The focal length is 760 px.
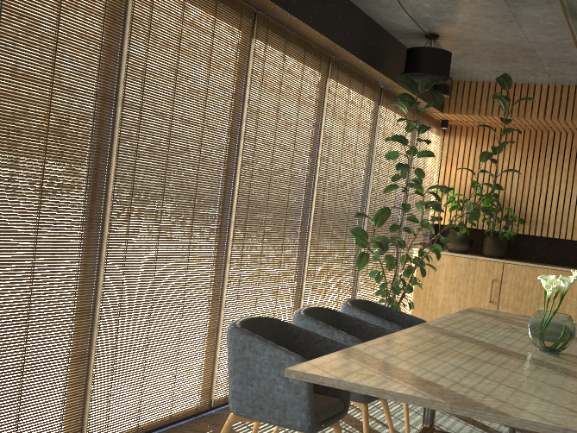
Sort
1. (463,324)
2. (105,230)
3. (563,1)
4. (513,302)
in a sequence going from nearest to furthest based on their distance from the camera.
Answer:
(563,1) → (105,230) → (463,324) → (513,302)

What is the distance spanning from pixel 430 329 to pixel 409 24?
3416 mm

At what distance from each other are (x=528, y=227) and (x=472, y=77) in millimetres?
2339

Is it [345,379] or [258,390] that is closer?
[345,379]

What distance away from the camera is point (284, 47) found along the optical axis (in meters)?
6.26

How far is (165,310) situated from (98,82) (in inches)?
61.9

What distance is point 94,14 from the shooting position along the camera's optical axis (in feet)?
13.9

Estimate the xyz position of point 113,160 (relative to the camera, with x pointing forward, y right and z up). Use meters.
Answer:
(4.54, -1.03, 0.33)

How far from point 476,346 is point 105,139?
2.52 m

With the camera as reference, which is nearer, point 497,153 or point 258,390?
point 258,390

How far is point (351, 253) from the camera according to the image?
8.17 metres

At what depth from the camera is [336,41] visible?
6.60 meters

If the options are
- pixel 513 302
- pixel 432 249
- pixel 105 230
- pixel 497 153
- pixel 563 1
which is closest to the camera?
pixel 563 1

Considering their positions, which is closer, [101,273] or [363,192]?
[101,273]

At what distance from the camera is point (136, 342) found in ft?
16.0

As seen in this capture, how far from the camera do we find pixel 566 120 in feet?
30.1

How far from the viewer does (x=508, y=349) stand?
15.2ft

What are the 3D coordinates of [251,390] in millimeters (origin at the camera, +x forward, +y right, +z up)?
(4302, -209, -983)

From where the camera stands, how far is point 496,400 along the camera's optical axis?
10.5 feet

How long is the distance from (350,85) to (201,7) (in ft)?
9.03

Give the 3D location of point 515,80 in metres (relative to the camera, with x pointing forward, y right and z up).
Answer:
(9.35, 2.78, 1.66)

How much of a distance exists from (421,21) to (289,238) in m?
2.40

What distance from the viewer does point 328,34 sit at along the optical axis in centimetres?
642
